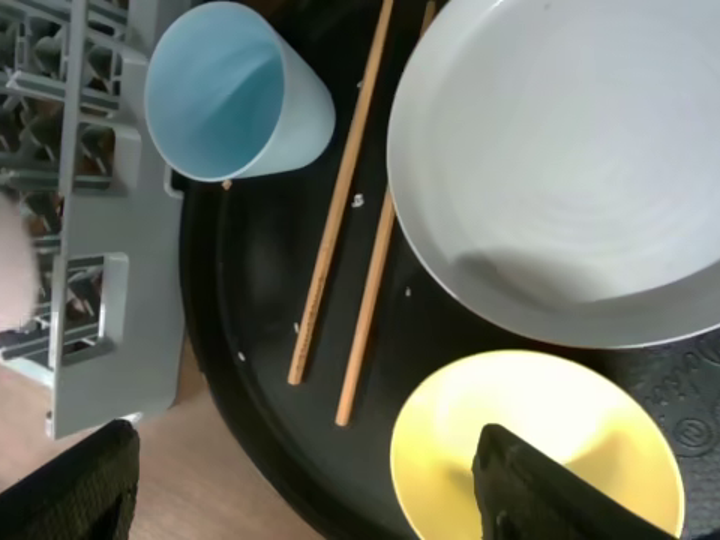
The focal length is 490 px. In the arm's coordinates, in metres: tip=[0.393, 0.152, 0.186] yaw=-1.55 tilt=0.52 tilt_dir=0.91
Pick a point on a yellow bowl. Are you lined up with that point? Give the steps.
Yellow bowl: pixel (542, 402)
Where the gripper would land: (445, 298)
Error right in the picture ~ 0.051 m
Error up in the picture ~ -0.049 m
Picture right, in the arm's axes = (cos(yaw), sin(yaw)) = (cos(-1.55), sin(-1.55)) = (0.021, -1.000)
Picture up, in the arm's axes = (-sin(yaw), cos(yaw)) = (1.000, 0.021)
Move = error right * picture right + error up * picture up = 0.051 * (0.021, -1.000) + (-0.049) * (1.000, 0.021) = (-0.048, -0.052) m
Goal = tip + move = (0.393, 0.152) + (-0.048, -0.052) = (0.345, 0.100) m
Length of the move = sqrt((-0.048)**2 + (-0.052)**2) = 0.071 m
Lined up (within 0.02 m)? 0.071 >= 0.02, so no
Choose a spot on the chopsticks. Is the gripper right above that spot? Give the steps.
Chopsticks: pixel (333, 224)
Where the gripper would land: (445, 298)
Error right in the picture ~ -0.064 m
Error up in the picture ~ 0.040 m
Picture right, in the arm's axes = (cos(yaw), sin(yaw)) = (cos(-1.55), sin(-1.55)) = (0.021, -1.000)
Picture up, in the arm's axes = (-sin(yaw), cos(yaw)) = (1.000, 0.021)
Move = error right * picture right + error up * picture up = -0.064 * (0.021, -1.000) + 0.040 * (1.000, 0.021) = (0.039, 0.065) m
Goal = tip + move = (0.393, 0.152) + (0.039, 0.065) = (0.432, 0.217) m
Length of the move = sqrt(0.039**2 + 0.065**2) = 0.076 m
Lined up (within 0.02 m)? 0.076 >= 0.02, so no
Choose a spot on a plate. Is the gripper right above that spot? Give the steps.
Plate: pixel (593, 167)
Where the gripper would land: (445, 298)
Error right in the picture ~ 0.067 m
Error up in the picture ~ 0.069 m
Picture right, in the arm's axes = (cos(yaw), sin(yaw)) = (cos(-1.55), sin(-1.55)) = (0.021, -1.000)
Picture up, in the arm's axes = (-sin(yaw), cos(yaw)) = (1.000, 0.021)
Move = error right * picture right + error up * picture up = 0.067 * (0.021, -1.000) + 0.069 * (1.000, 0.021) = (0.070, -0.066) m
Goal = tip + move = (0.393, 0.152) + (0.070, -0.066) = (0.463, 0.086) m
Length of the move = sqrt(0.070**2 + (-0.066)**2) = 0.096 m
Lined up (within 0.02 m)? 0.096 >= 0.02, so no
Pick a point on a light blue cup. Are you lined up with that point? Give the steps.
Light blue cup: pixel (225, 90)
Where the gripper would land: (445, 298)
Error right in the picture ~ -0.105 m
Error up in the picture ~ 0.109 m
Picture right, in the arm's axes = (cos(yaw), sin(yaw)) = (cos(-1.55), sin(-1.55)) = (0.021, -1.000)
Picture up, in the arm's axes = (-sin(yaw), cos(yaw)) = (1.000, 0.021)
Move = error right * picture right + error up * picture up = -0.105 * (0.021, -1.000) + 0.109 * (1.000, 0.021) = (0.107, 0.107) m
Goal = tip + move = (0.393, 0.152) + (0.107, 0.107) = (0.500, 0.259) m
Length of the move = sqrt(0.107**2 + 0.107**2) = 0.151 m
Lined up (within 0.02 m)? 0.151 >= 0.02, so no
